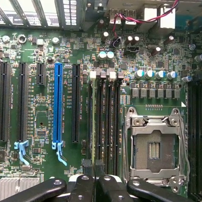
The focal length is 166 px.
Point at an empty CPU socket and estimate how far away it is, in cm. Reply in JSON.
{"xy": [154, 147], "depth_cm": 20.0}
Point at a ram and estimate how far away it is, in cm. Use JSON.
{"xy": [92, 122], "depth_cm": 19.5}
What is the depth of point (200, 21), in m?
0.19
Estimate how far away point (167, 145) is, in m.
0.20
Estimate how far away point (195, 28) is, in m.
0.20
